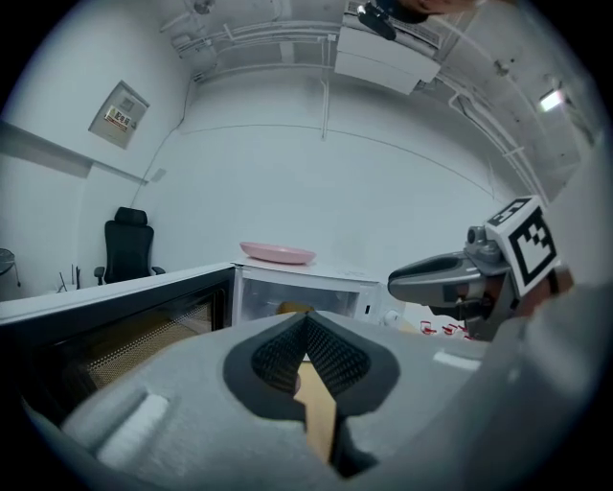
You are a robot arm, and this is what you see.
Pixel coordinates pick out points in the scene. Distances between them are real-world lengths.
**Question:** how far between point <364, 112> and point <172, 207>
Tell me briefly.
**Answer:** My estimate is 218.2 cm.

**Question:** If you stretched a string from point <303, 163> straight to point <340, 279>, how long would it be? Tell me briefly.
**Answer:** It's about 111.0 cm.

**Question:** Between point <340, 279> and point <364, 112>, which is further from where the shot was taken? Tell me briefly.
**Answer:** Looks like point <364, 112>.

**Question:** distance between point <228, 219> and point <420, 236>? Tell me briefly.
**Answer:** Estimated: 172.7 cm.

